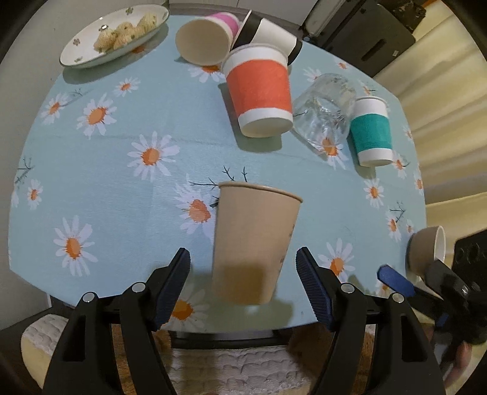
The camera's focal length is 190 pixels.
> After turning the printed photo 180 degrees, which side of the tan paper cup at <256, 217> is the teal cup at <369, 125> on, left or right?
Left.
> With only leftward moves allowed in the camera's view, which of the teal cup at <369, 125> or the pink cup at <201, 49> should be moved to close the gap between them?
The teal cup.
